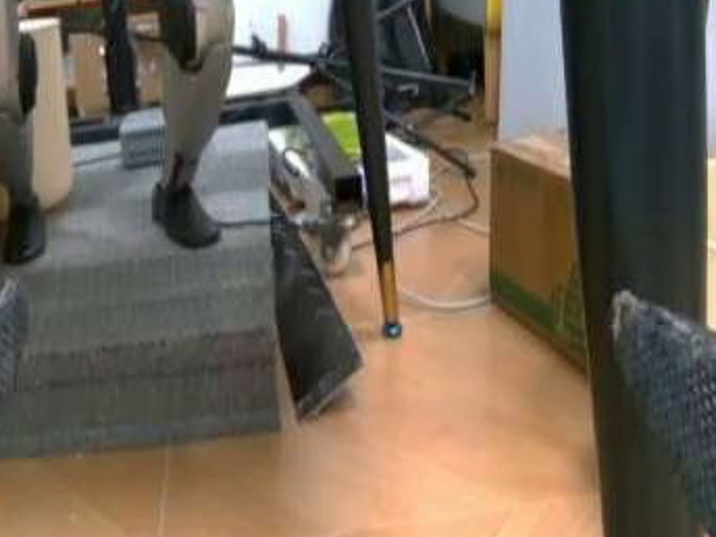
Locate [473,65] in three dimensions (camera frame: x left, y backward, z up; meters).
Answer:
(-0.375, -2.367, 0.509)

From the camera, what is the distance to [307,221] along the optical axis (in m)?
1.246

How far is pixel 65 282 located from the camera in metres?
1.003

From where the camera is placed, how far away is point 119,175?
1.449m

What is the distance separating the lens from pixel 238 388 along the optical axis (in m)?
0.871

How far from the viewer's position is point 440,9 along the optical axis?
2.238m

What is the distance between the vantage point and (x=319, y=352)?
0.936 metres

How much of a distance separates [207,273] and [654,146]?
2.601 feet

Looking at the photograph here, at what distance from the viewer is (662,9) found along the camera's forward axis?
0.283m

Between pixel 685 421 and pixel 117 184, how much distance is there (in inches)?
55.20

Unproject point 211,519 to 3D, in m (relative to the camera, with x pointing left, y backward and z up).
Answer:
(0.169, -0.757, -0.218)

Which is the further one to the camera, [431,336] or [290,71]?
[290,71]

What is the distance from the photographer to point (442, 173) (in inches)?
66.73

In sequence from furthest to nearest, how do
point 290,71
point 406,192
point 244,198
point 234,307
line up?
point 290,71 → point 406,192 → point 244,198 → point 234,307

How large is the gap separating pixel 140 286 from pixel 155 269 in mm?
48

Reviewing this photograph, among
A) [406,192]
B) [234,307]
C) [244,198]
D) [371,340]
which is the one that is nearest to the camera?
[234,307]

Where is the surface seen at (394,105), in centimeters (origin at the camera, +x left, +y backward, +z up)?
(-9.7, -198.7, 35.0)

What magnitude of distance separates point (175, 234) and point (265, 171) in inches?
12.46

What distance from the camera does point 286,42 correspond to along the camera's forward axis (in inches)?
87.03

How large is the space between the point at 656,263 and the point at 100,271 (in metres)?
0.896

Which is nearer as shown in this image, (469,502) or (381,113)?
(469,502)

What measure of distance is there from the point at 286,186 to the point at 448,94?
2.053ft

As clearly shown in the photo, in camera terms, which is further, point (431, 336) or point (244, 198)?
point (244, 198)
